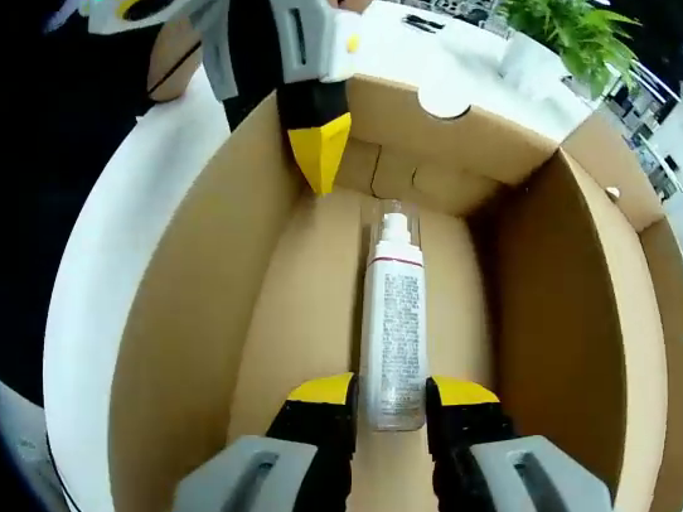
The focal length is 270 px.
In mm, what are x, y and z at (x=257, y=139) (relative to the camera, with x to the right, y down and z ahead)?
(-36, -47, 98)

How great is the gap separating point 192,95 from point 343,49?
0.959ft

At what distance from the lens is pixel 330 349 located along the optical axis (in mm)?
133

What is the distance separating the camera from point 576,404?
65 mm

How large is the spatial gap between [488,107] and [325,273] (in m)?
0.35

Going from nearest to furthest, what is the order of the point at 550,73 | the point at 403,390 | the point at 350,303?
1. the point at 403,390
2. the point at 350,303
3. the point at 550,73

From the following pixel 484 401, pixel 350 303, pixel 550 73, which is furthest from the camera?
pixel 550 73

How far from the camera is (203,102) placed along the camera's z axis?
0.806 feet

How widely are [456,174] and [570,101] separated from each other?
87.5 cm

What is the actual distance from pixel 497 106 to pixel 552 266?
0.34m

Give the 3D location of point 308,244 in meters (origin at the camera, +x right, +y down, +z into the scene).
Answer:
(-0.021, -0.007, 0.163)

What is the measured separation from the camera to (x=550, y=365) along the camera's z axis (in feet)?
0.30

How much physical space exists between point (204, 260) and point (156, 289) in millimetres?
25

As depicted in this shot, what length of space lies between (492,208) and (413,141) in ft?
0.25

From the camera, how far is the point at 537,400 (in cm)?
9.1

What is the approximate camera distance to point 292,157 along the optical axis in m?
0.14

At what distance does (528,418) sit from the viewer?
9.2cm

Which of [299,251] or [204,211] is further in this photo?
[299,251]

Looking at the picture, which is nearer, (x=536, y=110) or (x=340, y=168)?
(x=340, y=168)

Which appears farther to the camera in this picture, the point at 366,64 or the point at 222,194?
the point at 366,64

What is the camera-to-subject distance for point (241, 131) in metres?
0.09

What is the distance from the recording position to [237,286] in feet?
0.37

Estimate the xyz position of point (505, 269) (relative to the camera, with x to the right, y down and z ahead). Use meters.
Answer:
(0.104, 0.008, 0.146)
